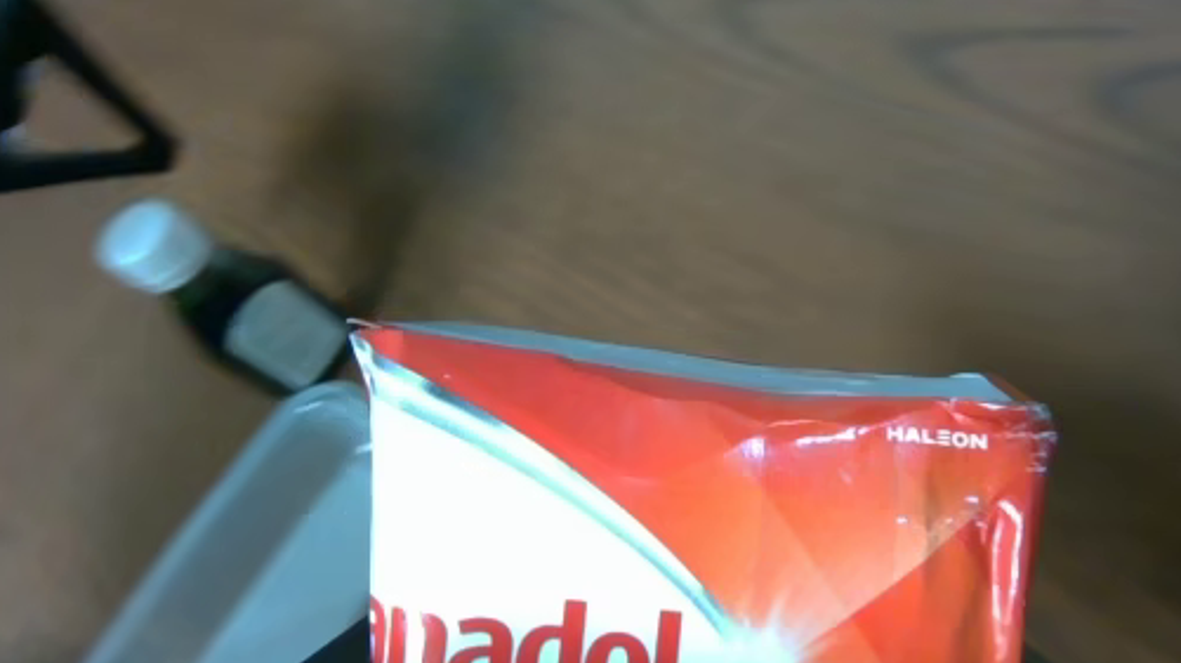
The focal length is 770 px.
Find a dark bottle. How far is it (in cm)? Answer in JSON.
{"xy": [269, 326], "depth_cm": 33.2}
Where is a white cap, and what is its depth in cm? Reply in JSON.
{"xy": [154, 246], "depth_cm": 28.2}
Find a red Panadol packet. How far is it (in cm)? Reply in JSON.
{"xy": [703, 546], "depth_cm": 6.8}
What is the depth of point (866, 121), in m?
0.38
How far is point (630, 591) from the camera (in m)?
0.07
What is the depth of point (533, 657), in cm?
6.8
